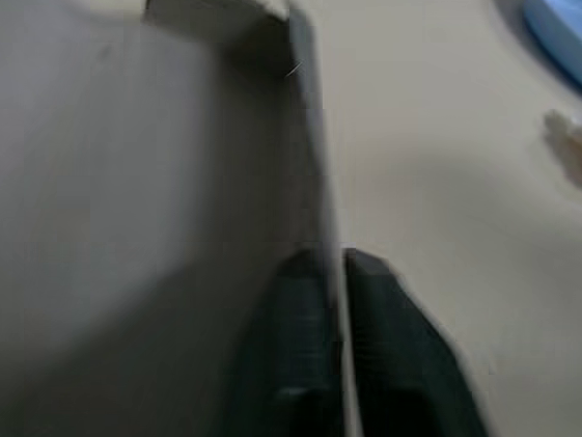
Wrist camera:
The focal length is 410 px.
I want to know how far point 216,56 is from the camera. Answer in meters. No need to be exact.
0.15 meters
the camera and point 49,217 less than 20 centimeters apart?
yes
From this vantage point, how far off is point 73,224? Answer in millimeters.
97 millimeters
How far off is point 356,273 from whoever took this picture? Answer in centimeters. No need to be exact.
8 centimeters
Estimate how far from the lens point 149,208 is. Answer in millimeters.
108 millimeters
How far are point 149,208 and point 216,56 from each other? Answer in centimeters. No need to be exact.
7 centimeters
